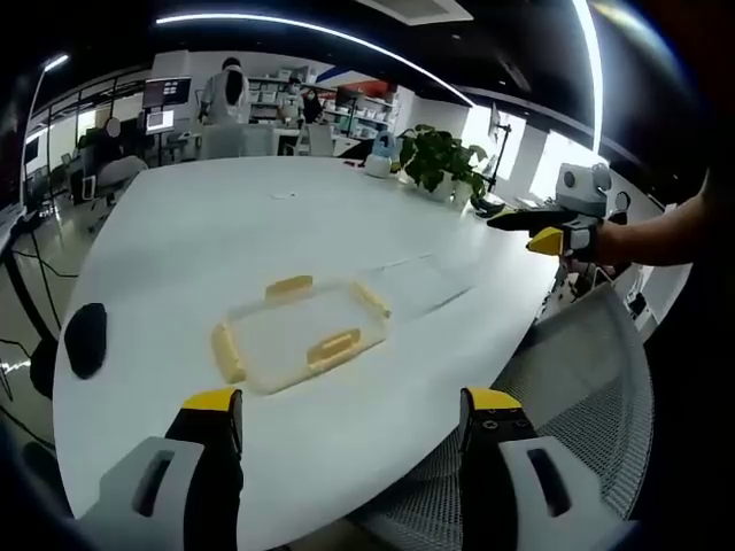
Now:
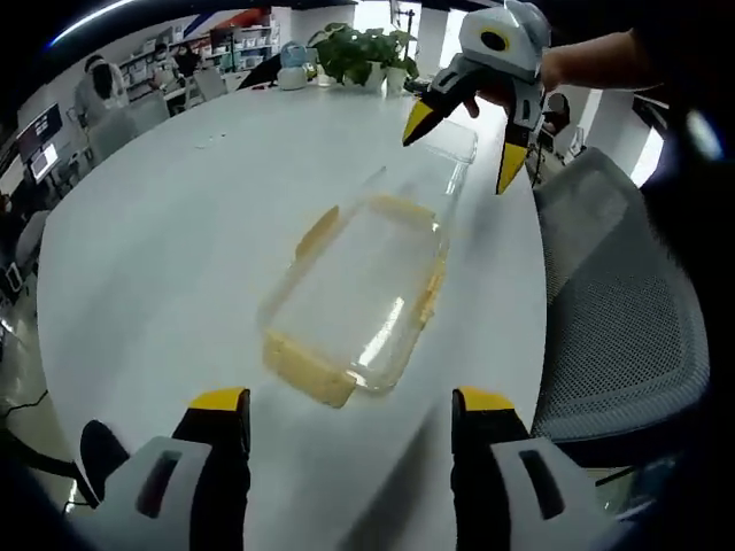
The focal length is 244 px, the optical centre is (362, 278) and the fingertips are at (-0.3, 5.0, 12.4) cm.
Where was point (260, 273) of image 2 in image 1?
[244, 294]
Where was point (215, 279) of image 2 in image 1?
[219, 283]
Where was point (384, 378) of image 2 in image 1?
[264, 385]
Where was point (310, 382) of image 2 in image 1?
[224, 363]
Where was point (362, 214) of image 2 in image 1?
[338, 292]
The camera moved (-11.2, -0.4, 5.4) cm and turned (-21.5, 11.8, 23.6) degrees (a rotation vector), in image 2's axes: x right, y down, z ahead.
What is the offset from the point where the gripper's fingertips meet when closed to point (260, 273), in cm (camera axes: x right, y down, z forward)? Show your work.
Match in image 1: (244, 294)
Lens distortion: small
Without the rotation = (244, 294) rotated by (21.5, -11.8, -23.6) degrees = (173, 264)
Parallax in x = 173 − 260 = -87 px
Pixels from centre = 173 − 362 = -189 px
Depth = (focal length × move right − pixels from centre × move ahead) ÷ parallax = (244 × (-11.2) − (-189) × 5.4) ÷ (-87) = (-2732.8 − (-1020.6)) ÷ (-87) = -1712.2 ÷ (-87) = 19.7 cm
Right of the camera ≈ -8.8 cm
Down from the camera ≈ -0.4 cm
Offset = (right, down, depth) − fingertips = (-8.8, -0.4, 19.7) − (-0.3, 5.0, 12.4) = (-8.5, -5.4, 7.3) cm
Between the fingers? no
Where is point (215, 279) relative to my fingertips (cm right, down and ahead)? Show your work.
Match in image 1: (219, 283)
Lens distortion: large, but it mostly cancels out here
Without the rotation = (219, 283) rotated by (21.5, -11.8, -23.6) degrees = (136, 265)
Parallax in x = 136 − 215 = -79 px
Pixels from centre = 136 − 362 = -226 px
Depth = (focal length × move right − pixels from centre × move ahead) ÷ parallax = (244 × (-11.2) − (-226) × 5.4) ÷ (-79) = (-2732.8 − (-1220.4)) ÷ (-79) = -1512.4 ÷ (-79) = 19.1 cm
Right of the camera ≈ -13.3 cm
Down from the camera ≈ 0.1 cm
Offset = (right, down, depth) − fingertips = (-13.3, 0.1, 19.1) − (-0.3, 5.0, 12.4) = (-13.0, -4.9, 6.7) cm
Between the fingers? no
